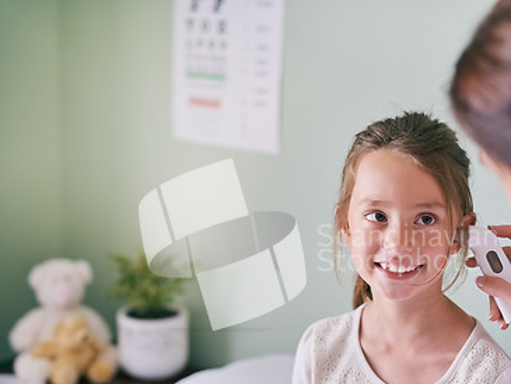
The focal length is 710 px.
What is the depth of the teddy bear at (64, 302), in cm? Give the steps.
Endpoints: (47, 259), (47, 379)
Physical span ≈ 26.4 cm
Span in pixels = 379 - 259 = 120 px
Depth = focal length * physical span / span in pixels = 710 * 26.4 / 120 = 156.2 cm
